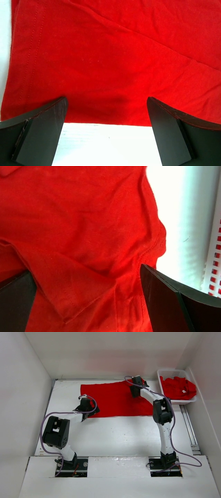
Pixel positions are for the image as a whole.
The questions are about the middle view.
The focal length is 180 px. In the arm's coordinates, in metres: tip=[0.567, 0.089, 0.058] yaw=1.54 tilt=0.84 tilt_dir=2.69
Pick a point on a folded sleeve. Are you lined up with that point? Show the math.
Folded sleeve: pixel (71, 290)
Spot straight below the gripper: (82, 265)
Gap right in the image ≈ -0.011 m
Gap up in the image ≈ -0.020 m
Image right, in the arm's axes = (cos(yaw), sin(yaw)) = (cos(1.54), sin(1.54)) = (0.031, 1.000)
Image up, in the arm's axes = (-sin(yaw), cos(yaw)) = (-1.000, 0.031)
Move = gap right * image right + gap up * image up = -0.011 * (0.031, 1.000) + (-0.020) * (-1.000, 0.031) = (0.020, -0.012) m
New position = tip + move = (0.567, 0.089) + (0.020, -0.012) = (0.587, 0.077) m
Length of the move = sqrt(0.020^2 + (-0.012)^2) = 0.023 m
Lined up (within 0.02 m)? 0.023 >= 0.02, so no
